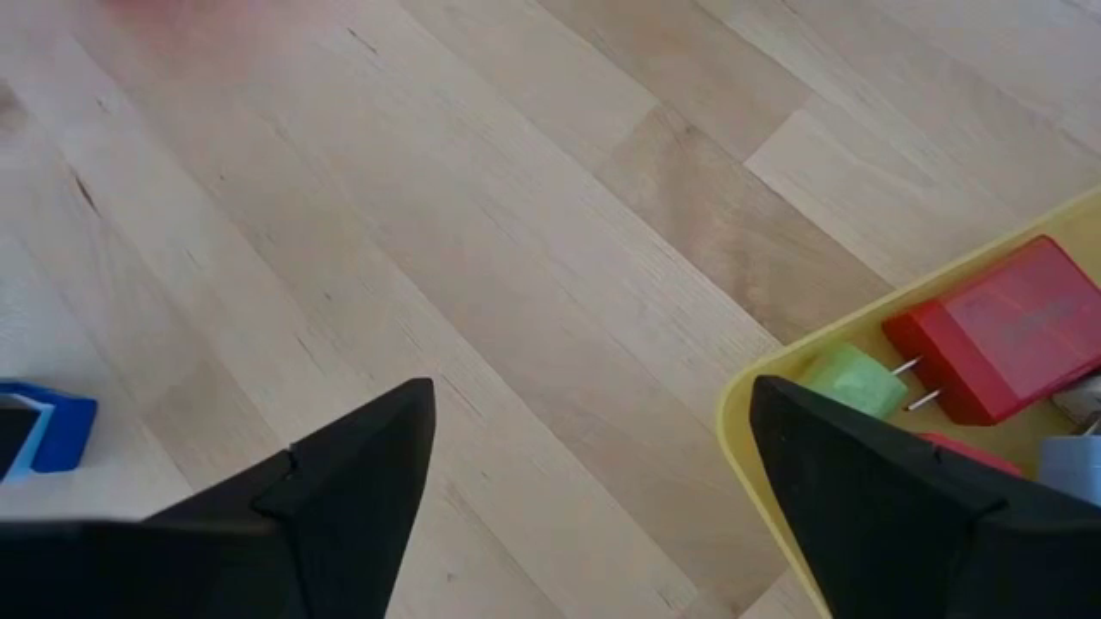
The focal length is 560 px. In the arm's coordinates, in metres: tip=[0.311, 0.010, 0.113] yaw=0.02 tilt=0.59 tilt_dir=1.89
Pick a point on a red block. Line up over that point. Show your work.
Red block: pixel (1003, 337)
Where the gripper would land: (636, 416)
Gap right in the image ≈ 0.125 m
Gap up in the image ≈ 0.025 m
Image right, in the arm's axes = (cos(yaw), sin(yaw)) = (cos(0.02), sin(0.02)) = (1.000, 0.020)
Image up, in the arm's axes = (-sin(yaw), cos(yaw)) = (-0.020, 1.000)
Move = gap right · image right + gap up · image up = 0.125 · (1.000, 0.020) + 0.025 · (-0.020, 1.000) = (0.124, 0.028) m
New position = tip + move = (0.311, 0.010) + (0.124, 0.028) = (0.435, 0.038) m
Length of the move = √(0.124² + 0.028²) = 0.127 m
Lined up before moving (within 0.02 m)? 0.127 ≥ 0.02, so no
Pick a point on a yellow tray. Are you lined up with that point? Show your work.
Yellow tray: pixel (1072, 224)
Where the gripper would land: (636, 416)
Gap right in the image ≈ 0.170 m
Gap up in the image ≈ 0.073 m
Image right, in the arm's axes = (cos(yaw), sin(yaw)) = (cos(0.02), sin(0.02)) = (1.000, 0.020)
Image up, in the arm's axes = (-sin(yaw), cos(yaw)) = (-0.020, 1.000)
Move = gap right · image right + gap up · image up = 0.170 · (1.000, 0.020) + 0.073 · (-0.020, 1.000) = (0.169, 0.076) m
New position = tip + move = (0.311, 0.010) + (0.169, 0.076) = (0.480, 0.086) m
Length of the move = √(0.169² + 0.076²) = 0.185 m
Lined up (within 0.02 m)? 0.185 ≥ 0.02, so no
